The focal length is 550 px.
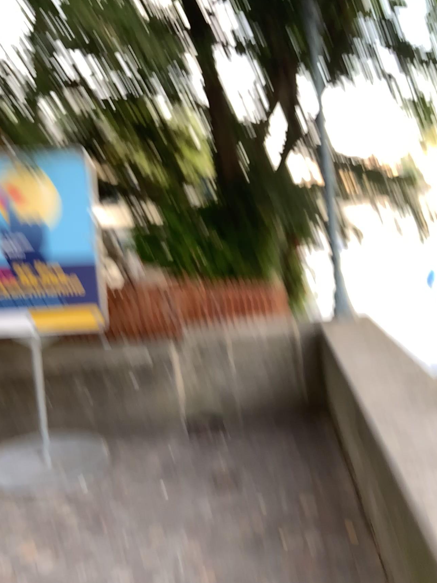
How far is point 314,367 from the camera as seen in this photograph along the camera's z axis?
175 inches

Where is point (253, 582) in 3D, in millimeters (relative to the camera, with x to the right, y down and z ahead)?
(156, 1299, 2442)

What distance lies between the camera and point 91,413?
4.66 meters

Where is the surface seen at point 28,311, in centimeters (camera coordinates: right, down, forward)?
(-141, 14, 406)

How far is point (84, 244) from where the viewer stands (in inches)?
157

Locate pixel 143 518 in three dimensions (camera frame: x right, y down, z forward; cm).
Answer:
(-43, 130, 313)

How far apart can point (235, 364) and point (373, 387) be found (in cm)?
207

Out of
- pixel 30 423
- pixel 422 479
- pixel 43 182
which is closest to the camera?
pixel 422 479

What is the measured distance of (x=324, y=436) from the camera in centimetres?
399

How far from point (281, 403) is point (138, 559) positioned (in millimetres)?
2094

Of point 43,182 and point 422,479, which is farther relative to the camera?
point 43,182

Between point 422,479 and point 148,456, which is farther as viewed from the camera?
point 148,456

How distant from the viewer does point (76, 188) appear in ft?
12.9

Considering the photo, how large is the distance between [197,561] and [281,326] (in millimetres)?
2228

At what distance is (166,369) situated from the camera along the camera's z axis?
460 cm

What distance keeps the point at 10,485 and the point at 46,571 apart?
3.69 ft

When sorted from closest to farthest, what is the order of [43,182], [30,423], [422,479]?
[422,479] < [43,182] < [30,423]

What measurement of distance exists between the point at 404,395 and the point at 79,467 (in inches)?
98.0

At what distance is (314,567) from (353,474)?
0.65 metres

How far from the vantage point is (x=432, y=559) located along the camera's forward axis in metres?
1.42

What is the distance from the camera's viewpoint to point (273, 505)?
307 centimetres

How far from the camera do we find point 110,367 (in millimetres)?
4597
